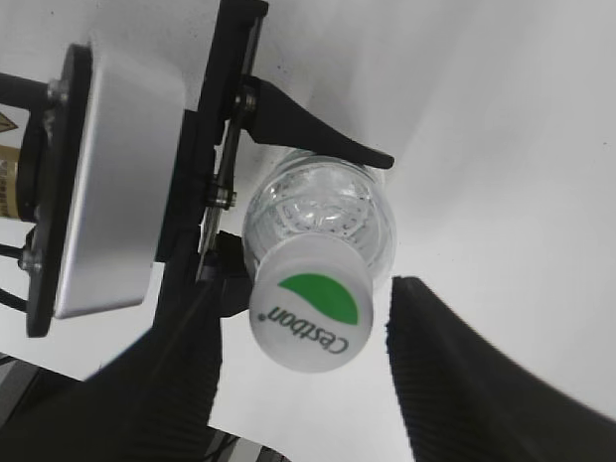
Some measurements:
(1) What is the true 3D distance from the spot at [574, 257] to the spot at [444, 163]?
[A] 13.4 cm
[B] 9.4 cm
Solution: B
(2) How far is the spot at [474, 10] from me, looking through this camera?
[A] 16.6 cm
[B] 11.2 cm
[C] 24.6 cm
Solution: C
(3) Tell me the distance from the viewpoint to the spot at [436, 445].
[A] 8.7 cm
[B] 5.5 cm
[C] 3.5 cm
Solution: A
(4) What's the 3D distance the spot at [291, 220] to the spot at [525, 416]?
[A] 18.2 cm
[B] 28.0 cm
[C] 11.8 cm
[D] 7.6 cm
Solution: C
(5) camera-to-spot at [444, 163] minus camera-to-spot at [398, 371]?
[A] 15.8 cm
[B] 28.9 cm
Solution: A
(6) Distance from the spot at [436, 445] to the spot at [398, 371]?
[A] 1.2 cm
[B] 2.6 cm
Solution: B
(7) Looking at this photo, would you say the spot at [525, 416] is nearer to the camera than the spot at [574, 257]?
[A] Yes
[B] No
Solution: A
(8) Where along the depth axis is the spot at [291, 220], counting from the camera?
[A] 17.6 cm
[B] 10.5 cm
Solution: A
